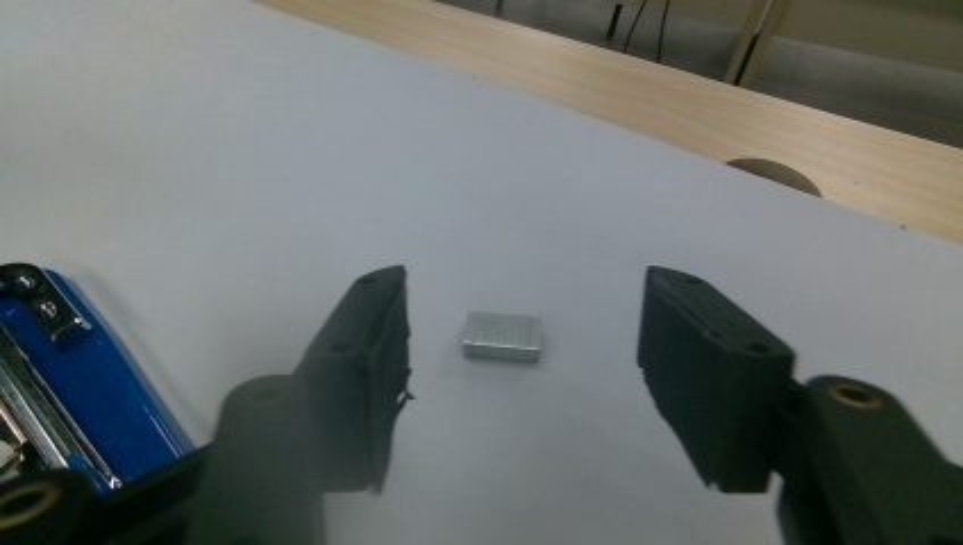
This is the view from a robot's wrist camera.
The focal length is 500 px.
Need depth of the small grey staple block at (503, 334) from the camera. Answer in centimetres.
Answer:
15.5 centimetres, roughly.
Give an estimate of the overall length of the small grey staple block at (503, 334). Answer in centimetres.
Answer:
I make the small grey staple block at (503, 334) about 2.3 centimetres.
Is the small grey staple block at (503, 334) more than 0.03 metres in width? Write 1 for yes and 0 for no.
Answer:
0
